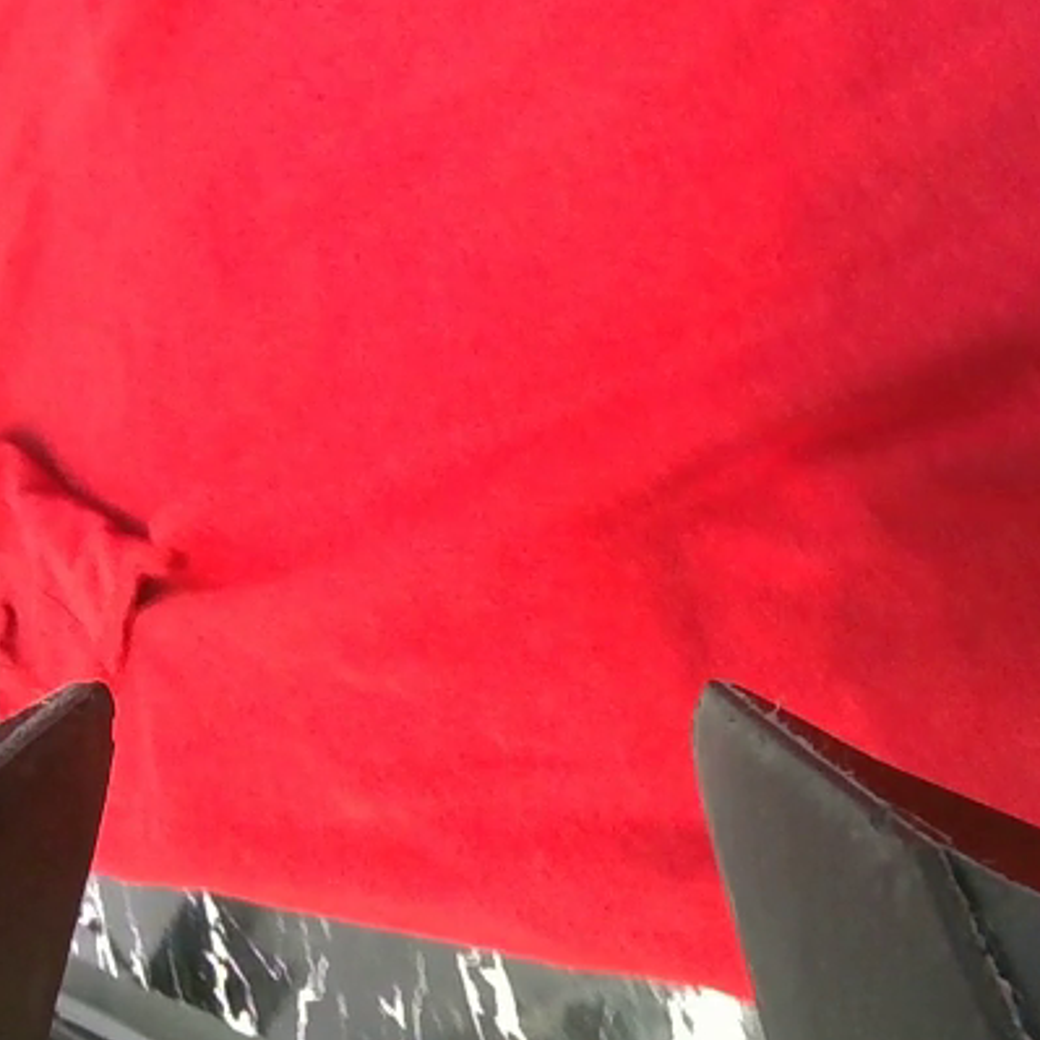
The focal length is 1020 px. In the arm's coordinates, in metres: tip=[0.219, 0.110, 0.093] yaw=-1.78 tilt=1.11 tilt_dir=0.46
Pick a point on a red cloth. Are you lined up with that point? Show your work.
Red cloth: at (509, 342)
Where the gripper would land, going straight down: (722, 647)
Offset right in the picture ~ -0.055 m
Offset up in the picture ~ 0.064 m
Picture right, in the arm's axes = (cos(yaw), sin(yaw)) = (cos(-1.78), sin(-1.78)) = (-0.208, -0.978)
Picture up, in the arm's axes = (-sin(yaw), cos(yaw)) = (0.978, -0.208)
Move = offset right * picture right + offset up * picture up = -0.055 * (-0.208, -0.978) + 0.064 * (0.978, -0.208) = (0.074, 0.040) m
New position = tip + move = (0.219, 0.110) + (0.074, 0.040) = (0.293, 0.150) m
Length of the move = sqrt(0.074**2 + 0.040**2) = 0.084 m
Lined up (within 0.02 m)? 0.084 >= 0.02, so no
